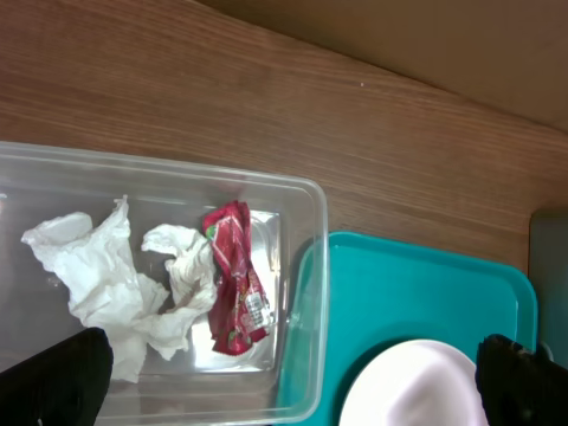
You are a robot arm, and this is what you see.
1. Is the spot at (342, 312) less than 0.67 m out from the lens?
Yes.
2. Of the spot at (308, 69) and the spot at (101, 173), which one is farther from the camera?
The spot at (308, 69).
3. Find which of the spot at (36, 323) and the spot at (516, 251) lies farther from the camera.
The spot at (516, 251).
